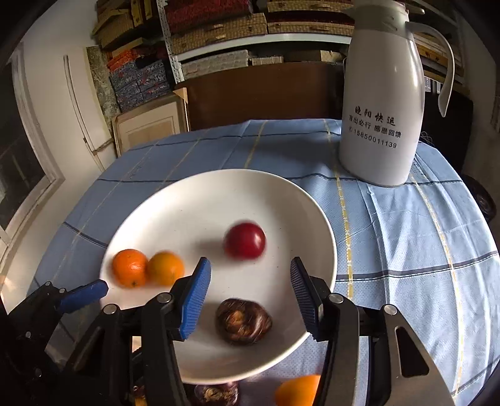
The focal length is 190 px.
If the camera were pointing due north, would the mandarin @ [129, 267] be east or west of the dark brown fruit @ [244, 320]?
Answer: West
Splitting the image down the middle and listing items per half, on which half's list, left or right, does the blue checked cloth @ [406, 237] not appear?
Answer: Left
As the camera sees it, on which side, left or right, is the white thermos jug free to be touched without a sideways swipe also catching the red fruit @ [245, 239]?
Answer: Right
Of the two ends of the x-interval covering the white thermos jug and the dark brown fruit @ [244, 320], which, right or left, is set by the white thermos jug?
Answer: Right
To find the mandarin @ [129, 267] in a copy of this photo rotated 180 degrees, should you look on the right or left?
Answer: Right
